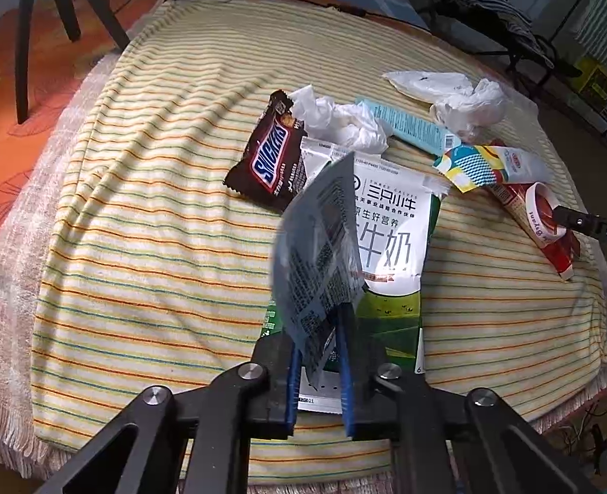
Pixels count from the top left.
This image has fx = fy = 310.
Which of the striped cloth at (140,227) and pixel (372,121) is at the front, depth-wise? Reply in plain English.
That would be the striped cloth at (140,227).

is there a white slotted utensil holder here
No.

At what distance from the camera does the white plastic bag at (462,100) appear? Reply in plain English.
23.4 centimeters from the camera.

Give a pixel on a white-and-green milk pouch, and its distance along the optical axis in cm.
(392,237), 15.7 centimeters

